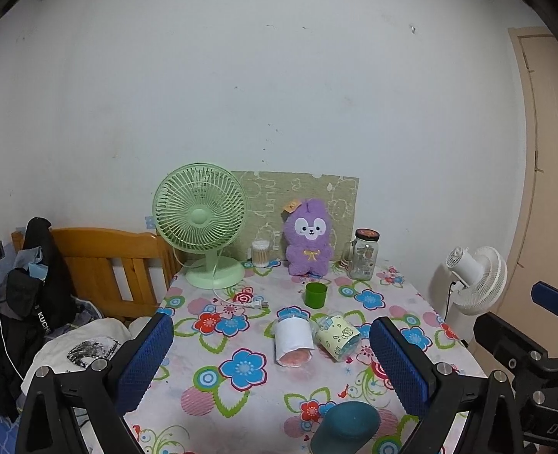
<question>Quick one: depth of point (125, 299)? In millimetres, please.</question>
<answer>About 767 millimetres from the camera.</answer>
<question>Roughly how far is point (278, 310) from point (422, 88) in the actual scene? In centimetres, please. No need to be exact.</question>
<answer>Just about 88 centimetres.</answer>
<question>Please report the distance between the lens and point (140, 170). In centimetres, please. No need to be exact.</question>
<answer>Somewhere near 64 centimetres.</answer>
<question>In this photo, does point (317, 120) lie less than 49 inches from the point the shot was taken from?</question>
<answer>yes</answer>
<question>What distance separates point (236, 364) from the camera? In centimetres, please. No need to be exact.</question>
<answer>The camera is 37 centimetres from point (236, 364).</answer>
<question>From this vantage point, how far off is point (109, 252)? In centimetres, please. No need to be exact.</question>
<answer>Looks like 67 centimetres.</answer>
